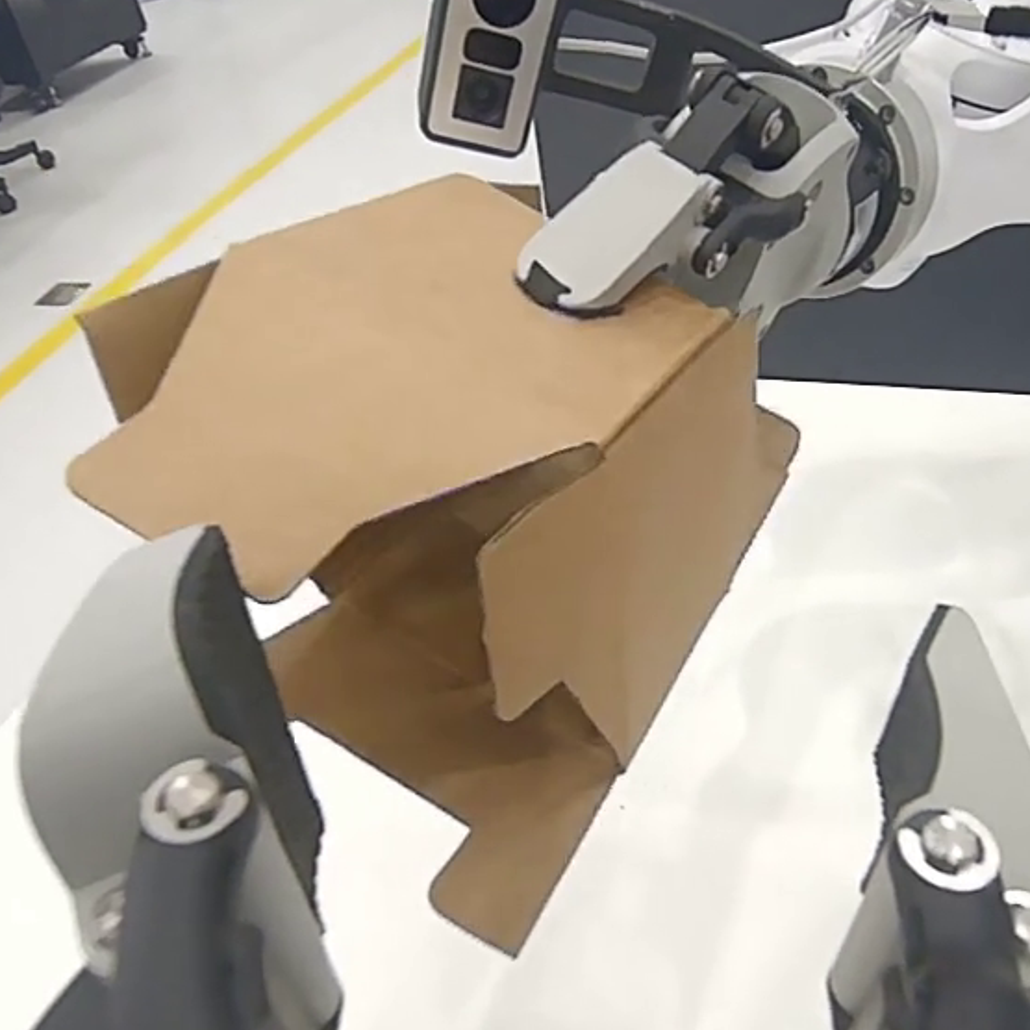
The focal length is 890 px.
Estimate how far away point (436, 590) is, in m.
0.22
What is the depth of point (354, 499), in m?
0.14
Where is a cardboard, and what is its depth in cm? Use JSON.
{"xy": [445, 393], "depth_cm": 16.2}
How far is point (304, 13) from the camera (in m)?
4.16
